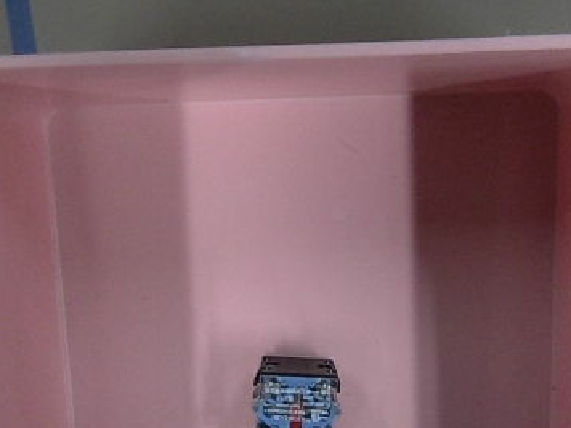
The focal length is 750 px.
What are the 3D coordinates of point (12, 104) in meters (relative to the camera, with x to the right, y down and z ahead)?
(-0.101, -0.040, 0.279)

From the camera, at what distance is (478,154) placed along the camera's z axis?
1.042 feet

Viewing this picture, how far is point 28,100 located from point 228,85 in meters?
0.078

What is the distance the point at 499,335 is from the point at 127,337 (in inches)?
6.44

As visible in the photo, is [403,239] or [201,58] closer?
[201,58]

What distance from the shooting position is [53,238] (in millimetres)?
319

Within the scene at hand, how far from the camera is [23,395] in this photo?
27.9 centimetres

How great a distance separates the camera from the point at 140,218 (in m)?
0.319

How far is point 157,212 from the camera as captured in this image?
0.319 m

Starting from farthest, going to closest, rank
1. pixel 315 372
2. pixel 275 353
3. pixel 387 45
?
pixel 275 353
pixel 315 372
pixel 387 45

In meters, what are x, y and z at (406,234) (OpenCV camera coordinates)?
(0.052, 0.009, 0.321)

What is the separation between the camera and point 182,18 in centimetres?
31.3

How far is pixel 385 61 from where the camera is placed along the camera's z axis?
0.754 feet

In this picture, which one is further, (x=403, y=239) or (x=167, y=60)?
(x=403, y=239)

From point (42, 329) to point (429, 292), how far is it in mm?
163

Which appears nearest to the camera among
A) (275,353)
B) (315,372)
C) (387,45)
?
(387,45)

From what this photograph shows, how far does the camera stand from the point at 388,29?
31.4 cm

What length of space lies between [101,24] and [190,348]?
0.465 feet

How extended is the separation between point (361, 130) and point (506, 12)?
7.7cm

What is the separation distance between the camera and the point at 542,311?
325 mm

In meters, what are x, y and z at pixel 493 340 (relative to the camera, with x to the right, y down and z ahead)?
(0.092, 0.056, 0.326)

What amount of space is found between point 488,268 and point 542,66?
10.0 cm

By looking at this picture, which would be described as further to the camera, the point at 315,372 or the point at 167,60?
the point at 315,372
